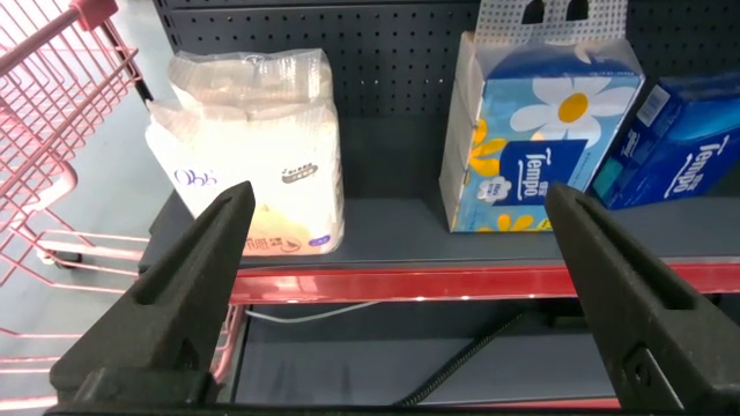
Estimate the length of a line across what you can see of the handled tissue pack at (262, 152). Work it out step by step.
True size ≈ 15.9 cm
Opposite edges: (155, 155), (339, 151)
Apparent size = √((339 - 155)² + (155 - 151)²) = 184 px
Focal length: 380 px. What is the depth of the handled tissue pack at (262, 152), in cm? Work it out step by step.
Distance = focal length × true size / apparent size = 380 × 15.9 / 184 = 32.8 cm
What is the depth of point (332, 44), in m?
0.529
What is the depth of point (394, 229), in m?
0.452
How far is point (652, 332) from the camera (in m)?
0.076
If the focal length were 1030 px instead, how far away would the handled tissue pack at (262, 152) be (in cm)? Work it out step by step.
Distance = focal length × true size / apparent size = 1030 × 15.9 / 184 = 89.0 cm
